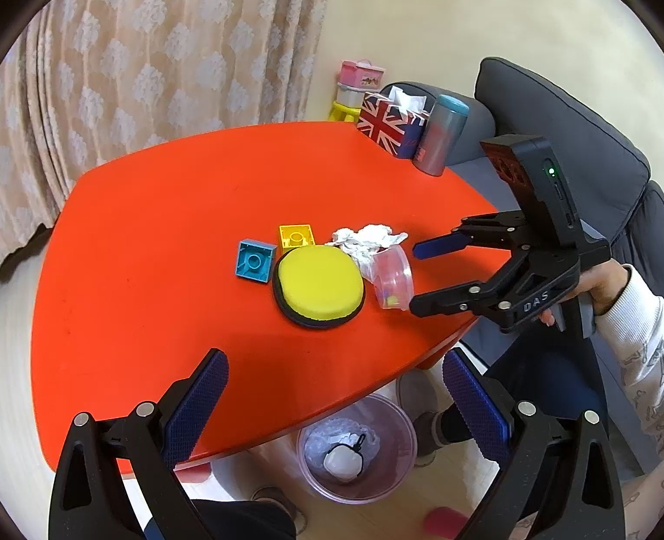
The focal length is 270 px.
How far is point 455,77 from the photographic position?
1.058 metres

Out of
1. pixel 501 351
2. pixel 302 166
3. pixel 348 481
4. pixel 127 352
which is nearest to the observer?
pixel 127 352

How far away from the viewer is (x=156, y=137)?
33.30 inches

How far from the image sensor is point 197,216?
0.286 metres

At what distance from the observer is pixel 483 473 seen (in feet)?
1.627

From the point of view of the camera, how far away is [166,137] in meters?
0.899

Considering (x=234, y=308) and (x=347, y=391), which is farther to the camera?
(x=234, y=308)

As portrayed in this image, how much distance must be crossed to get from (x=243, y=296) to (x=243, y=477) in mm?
460

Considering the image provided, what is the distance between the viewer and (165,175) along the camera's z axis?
336 mm

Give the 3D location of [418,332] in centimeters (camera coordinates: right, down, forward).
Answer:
(8.2, 5.8, 23.6)

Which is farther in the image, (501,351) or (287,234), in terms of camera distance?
(501,351)

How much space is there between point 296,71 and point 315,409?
1.424 metres

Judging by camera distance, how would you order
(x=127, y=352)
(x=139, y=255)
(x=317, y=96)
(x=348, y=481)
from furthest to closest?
(x=317, y=96) → (x=348, y=481) → (x=139, y=255) → (x=127, y=352)

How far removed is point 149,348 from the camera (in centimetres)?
17.6

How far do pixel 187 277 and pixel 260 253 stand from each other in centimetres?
7.9

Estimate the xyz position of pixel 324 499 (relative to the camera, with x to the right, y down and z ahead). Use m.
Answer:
(-0.019, 0.523, 0.439)

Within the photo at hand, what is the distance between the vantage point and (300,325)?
220 mm

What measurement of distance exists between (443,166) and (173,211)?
1.540 feet

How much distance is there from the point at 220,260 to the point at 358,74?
4.725 ft

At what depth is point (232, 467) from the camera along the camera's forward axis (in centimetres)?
42.5

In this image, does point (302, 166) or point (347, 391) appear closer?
point (347, 391)

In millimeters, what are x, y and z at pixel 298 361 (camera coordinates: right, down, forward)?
(-26, 72, 199)

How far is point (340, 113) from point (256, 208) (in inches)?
57.22
